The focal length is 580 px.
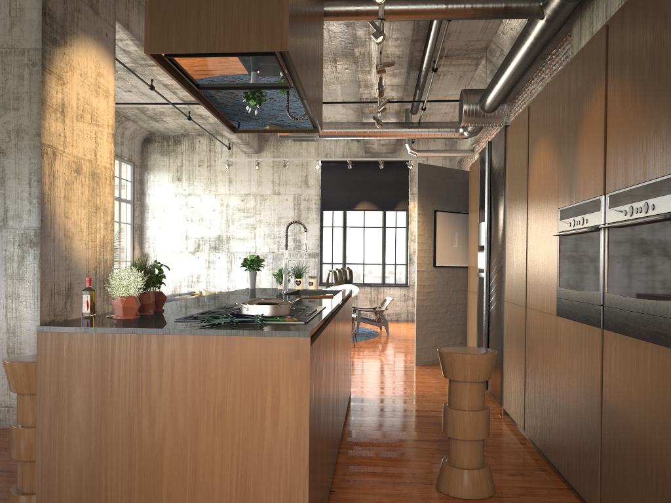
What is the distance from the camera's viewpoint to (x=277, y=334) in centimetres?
255

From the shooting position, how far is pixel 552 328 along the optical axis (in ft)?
14.5

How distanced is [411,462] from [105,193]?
14.8ft

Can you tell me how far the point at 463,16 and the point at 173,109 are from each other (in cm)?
955

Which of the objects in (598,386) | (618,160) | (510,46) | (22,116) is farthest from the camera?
(510,46)

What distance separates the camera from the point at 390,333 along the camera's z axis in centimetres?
1311

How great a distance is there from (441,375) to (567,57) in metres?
4.40

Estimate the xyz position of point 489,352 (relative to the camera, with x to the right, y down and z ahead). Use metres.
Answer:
(1.05, 0.56, 3.97)

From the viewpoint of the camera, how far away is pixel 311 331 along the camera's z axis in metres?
2.60

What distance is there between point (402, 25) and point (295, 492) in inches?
258

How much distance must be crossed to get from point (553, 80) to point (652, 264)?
217 cm

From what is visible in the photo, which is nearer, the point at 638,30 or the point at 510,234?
the point at 638,30

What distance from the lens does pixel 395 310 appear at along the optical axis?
16.2 m

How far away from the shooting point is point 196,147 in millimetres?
16611

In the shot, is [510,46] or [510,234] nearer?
[510,234]

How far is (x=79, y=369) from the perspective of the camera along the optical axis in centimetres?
262

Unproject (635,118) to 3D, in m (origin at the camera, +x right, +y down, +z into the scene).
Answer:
(1.56, -0.79, 3.02)

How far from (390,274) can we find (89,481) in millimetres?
14027

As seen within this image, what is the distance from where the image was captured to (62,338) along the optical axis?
2622 millimetres

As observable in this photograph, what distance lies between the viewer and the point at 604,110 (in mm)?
3444

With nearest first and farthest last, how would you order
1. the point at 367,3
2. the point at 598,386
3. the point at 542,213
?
the point at 598,386
the point at 542,213
the point at 367,3

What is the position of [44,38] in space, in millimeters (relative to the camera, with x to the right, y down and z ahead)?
(-2696, -2148, 5377)

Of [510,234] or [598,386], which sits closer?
[598,386]
